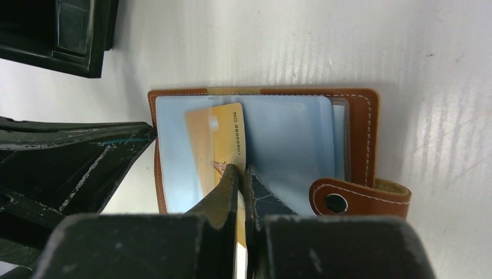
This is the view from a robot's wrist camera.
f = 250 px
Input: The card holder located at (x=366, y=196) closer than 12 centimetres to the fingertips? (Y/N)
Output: Y.
